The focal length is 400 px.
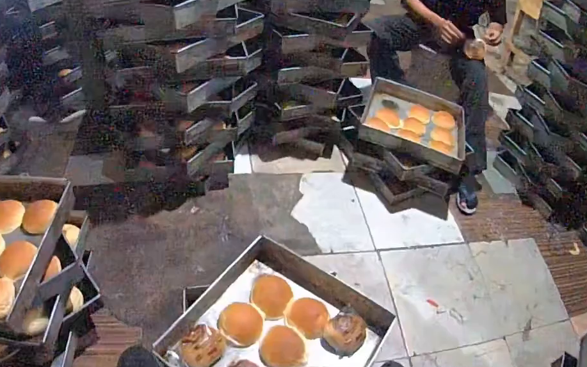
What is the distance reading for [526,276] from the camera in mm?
1290

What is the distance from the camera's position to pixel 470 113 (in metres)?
1.500

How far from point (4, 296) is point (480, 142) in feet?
5.661

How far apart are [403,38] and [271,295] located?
136.4 cm

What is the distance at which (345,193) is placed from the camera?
152.0 centimetres

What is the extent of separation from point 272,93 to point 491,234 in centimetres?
100.2

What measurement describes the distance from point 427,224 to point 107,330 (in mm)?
1169

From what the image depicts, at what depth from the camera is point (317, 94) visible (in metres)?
1.485

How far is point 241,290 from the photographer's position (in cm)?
93.5

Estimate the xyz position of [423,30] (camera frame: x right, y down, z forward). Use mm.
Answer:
(630, -712, 1675)

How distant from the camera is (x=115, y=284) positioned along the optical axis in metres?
1.123

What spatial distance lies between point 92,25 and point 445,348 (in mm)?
1594

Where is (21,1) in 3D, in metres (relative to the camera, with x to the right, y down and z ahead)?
(-1.018, -0.794, 1.188)

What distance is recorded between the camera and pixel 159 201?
133.1 centimetres

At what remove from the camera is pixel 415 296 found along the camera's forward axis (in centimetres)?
121.6

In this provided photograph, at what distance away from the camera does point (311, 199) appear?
146.2cm

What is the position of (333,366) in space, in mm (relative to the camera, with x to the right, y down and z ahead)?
(105, 402, 818)
